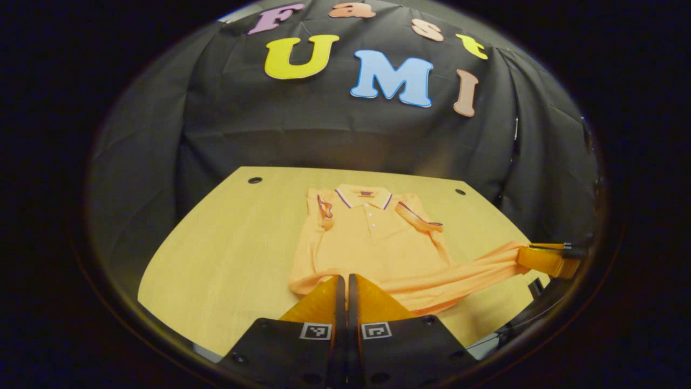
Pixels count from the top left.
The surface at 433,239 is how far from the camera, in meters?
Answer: Approximately 0.403 m
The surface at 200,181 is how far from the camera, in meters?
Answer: Approximately 0.755 m
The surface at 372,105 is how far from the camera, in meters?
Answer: Approximately 0.666 m
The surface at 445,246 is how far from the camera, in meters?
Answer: Approximately 0.368 m
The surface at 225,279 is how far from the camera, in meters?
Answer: Approximately 0.251 m
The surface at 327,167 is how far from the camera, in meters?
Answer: Approximately 0.818 m
